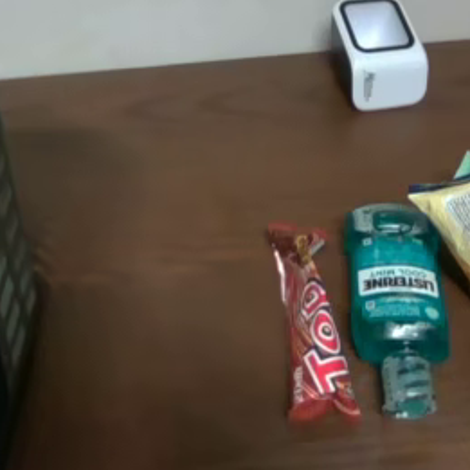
(1) Which side of the image centre is crowded by the red wrapper, right or left?
Solution: Right.
(2) If someone behind the camera can't find the red wrapper, should I say check to the right or left of the teal bottle at (400, 335)?
Solution: Left.
(3) Would cropping away the left half of this picture keep the teal bottle at (400, 335) in view?
Solution: Yes.
